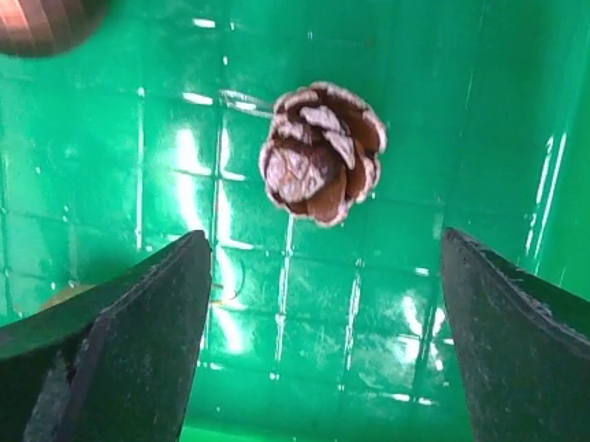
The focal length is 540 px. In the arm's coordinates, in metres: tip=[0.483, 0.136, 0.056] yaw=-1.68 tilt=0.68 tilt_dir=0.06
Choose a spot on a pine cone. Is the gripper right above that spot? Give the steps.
Pine cone: at (327, 136)
Where the gripper would land: (327, 232)
Error right in the image ~ 0.000 m
Error up in the image ~ 0.029 m
Image right, in the arm's axes = (cos(yaw), sin(yaw)) = (cos(-1.68), sin(-1.68)) = (-0.109, -0.994)
Image up, in the arm's axes = (-sin(yaw), cos(yaw)) = (0.994, -0.109)
Move = error right * image right + error up * image up = 0.000 * (-0.109, -0.994) + 0.029 * (0.994, -0.109) = (0.029, -0.003) m
Target = tip + move = (0.483, 0.136) + (0.029, -0.003) = (0.512, 0.133) m
Length of the move = sqrt(0.029**2 + (-0.003)**2) = 0.029 m
Lined up (within 0.02 m)? 0.029 >= 0.02, so no
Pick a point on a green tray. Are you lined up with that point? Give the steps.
Green tray: at (537, 6)
Where the gripper would land: (327, 232)
Error right in the image ~ 0.061 m
Error up in the image ~ 0.067 m
Image right, in the arm's axes = (cos(yaw), sin(yaw)) = (cos(-1.68), sin(-1.68)) = (-0.109, -0.994)
Image up, in the arm's axes = (-sin(yaw), cos(yaw)) = (0.994, -0.109)
Move = error right * image right + error up * image up = 0.061 * (-0.109, -0.994) + 0.067 * (0.994, -0.109) = (0.060, -0.068) m
Target = tip + move = (0.483, 0.136) + (0.060, -0.068) = (0.543, 0.068) m
Length of the move = sqrt(0.060**2 + (-0.068)**2) = 0.091 m
Lined up (within 0.02 m)? 0.091 >= 0.02, so no
